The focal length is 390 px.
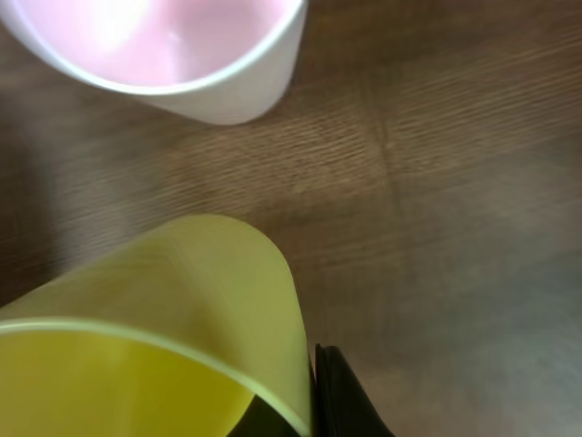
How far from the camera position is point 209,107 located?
131 mm

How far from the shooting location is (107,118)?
0.609 ft

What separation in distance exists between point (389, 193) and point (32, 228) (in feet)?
0.54

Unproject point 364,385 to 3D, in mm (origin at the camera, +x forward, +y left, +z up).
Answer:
(179, -34, -77)

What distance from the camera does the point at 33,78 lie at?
7.38 inches

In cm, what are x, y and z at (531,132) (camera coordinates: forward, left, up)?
(17.5, -11.2, 4.0)

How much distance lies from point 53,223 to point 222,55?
0.11 metres

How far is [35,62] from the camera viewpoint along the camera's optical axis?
0.19 metres

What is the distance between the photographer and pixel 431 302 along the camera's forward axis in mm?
177

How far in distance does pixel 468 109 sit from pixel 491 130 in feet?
0.05

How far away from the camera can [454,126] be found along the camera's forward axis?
17.7cm

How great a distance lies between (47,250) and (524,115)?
0.23 m

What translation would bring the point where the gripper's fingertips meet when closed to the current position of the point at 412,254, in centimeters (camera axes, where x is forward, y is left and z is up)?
(8.3, -5.0, 1.8)

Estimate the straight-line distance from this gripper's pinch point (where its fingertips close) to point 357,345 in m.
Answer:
0.09

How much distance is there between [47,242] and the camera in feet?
0.61

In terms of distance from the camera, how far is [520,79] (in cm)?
17.5

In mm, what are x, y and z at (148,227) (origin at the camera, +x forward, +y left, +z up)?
(185, 65, -4)

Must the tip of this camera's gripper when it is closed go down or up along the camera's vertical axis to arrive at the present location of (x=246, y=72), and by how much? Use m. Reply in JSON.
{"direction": "up", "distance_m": 0.074}

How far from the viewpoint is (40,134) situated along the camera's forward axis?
18.7 centimetres

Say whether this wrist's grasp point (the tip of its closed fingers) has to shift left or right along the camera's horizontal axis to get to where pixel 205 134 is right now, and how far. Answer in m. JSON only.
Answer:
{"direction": "left", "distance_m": 0.045}

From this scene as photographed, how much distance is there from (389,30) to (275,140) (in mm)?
73
